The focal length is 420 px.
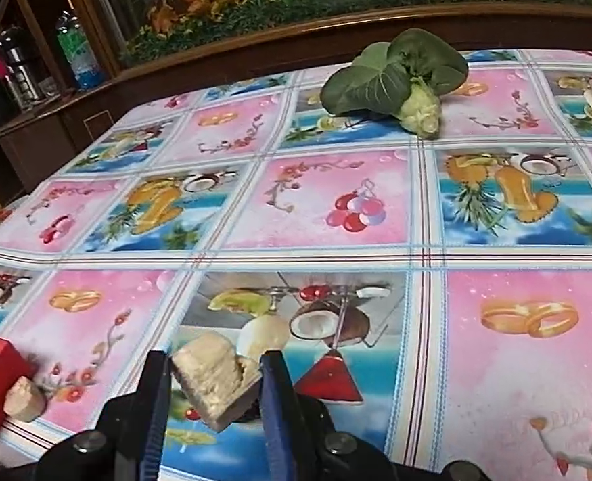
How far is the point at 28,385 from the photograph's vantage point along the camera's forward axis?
188 mm

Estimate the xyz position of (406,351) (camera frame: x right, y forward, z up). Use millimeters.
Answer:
(52, 183, -49)

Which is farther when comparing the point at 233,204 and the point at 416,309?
the point at 233,204

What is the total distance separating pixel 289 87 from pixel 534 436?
0.448m

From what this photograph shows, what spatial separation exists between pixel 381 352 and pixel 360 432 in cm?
4.1

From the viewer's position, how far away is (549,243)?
21.4cm

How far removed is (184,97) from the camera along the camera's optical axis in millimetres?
578

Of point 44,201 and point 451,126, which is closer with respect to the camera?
point 451,126

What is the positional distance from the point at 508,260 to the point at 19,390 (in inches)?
11.22

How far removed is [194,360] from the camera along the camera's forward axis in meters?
0.114

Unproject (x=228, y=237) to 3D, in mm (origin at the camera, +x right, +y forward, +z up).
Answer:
(-47, 288, 2)

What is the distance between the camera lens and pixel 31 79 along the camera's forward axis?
145.6 centimetres

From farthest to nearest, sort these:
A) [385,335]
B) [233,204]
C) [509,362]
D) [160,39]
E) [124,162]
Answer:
[160,39], [124,162], [233,204], [385,335], [509,362]

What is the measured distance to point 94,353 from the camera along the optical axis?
8.66 inches

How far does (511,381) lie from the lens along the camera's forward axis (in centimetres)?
15.7

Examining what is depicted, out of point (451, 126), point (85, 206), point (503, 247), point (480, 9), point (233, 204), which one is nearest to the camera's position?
point (503, 247)

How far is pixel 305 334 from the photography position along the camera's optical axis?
20.4 centimetres

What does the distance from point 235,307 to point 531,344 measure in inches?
6.22

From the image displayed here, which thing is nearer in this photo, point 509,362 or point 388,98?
point 509,362

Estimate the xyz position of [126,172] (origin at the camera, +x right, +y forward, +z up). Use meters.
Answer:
(-0.188, 0.438, 0.078)

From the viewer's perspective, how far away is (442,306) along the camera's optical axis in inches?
7.82

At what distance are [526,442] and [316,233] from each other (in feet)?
0.582

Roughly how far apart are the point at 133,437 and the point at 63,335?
8.16 inches
